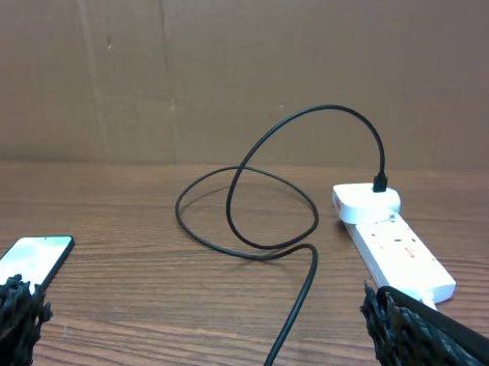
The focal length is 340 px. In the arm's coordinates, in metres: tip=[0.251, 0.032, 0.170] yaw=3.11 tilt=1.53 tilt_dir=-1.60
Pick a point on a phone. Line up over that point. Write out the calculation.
Phone: pixel (33, 258)
Going straight down, the gripper lands: below the image
Gap right in the image: about -0.215 m
Gap up in the image: about 0.239 m
Image right, in the arm's axes = (cos(yaw), sin(yaw)) = (cos(3.11), sin(3.11)) = (-1.000, 0.032)
Image up, in the arm's axes = (-sin(yaw), cos(yaw)) = (-0.032, -1.000)
Move = gap right * image right + gap up * image up = -0.215 * (-1.000, 0.032) + 0.239 * (-0.032, -1.000) = (0.207, -0.246) m
Goal = tip + move = (0.251, 0.032) + (0.207, -0.246) = (0.458, -0.214) m
Distance to move = sqrt(0.207^2 + (-0.246)^2) = 0.322 m
Lined up to begin with (within 0.02 m)? 0.322 >= 0.02, so no
